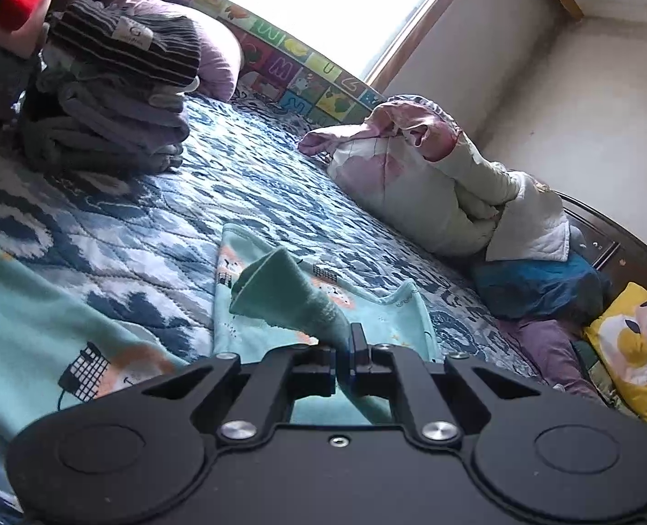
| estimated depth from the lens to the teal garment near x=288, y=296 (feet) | 0.4 |
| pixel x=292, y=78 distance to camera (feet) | 5.0 |
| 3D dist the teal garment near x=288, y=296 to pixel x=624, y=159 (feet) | 5.5 |
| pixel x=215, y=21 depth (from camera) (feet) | 3.7 |
